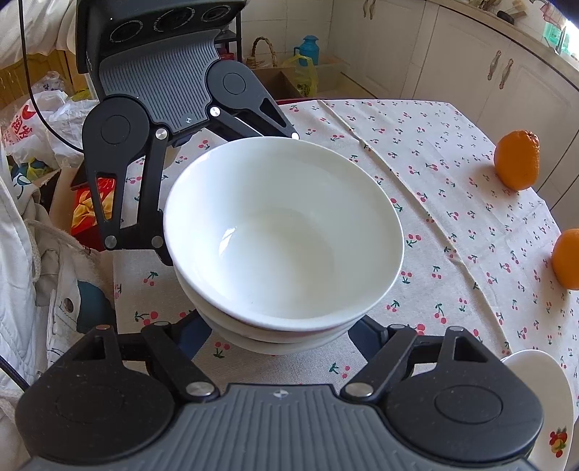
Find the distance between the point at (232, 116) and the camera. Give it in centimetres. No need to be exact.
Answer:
Around 16cm.
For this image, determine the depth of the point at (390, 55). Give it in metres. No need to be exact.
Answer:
Around 1.05m.
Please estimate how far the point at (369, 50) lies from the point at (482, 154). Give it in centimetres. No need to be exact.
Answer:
Around 131cm.
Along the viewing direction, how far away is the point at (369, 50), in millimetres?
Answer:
Around 1170mm.
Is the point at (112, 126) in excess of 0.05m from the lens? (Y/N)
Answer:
Y.
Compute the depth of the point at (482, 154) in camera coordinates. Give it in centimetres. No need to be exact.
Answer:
Around 32cm.
